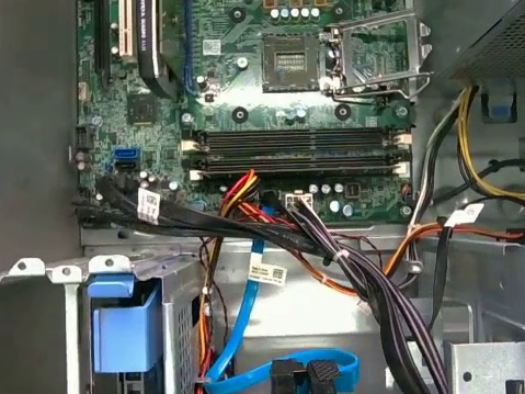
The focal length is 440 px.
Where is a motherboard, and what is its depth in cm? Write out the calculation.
Location: (234, 60)
Edge pixels: (79, 79), (414, 85)
Apparent size = sqrt((414 - 79)**2 + (85 - 79)**2) = 335 px
Real size ~ 24.3 cm
Distance from the camera = focal length * real size / apparent size = 440 * 24.3 / 335 = 31.9 cm
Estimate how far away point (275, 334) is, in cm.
33.1
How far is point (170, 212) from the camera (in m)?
0.244
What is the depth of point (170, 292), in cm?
19.9
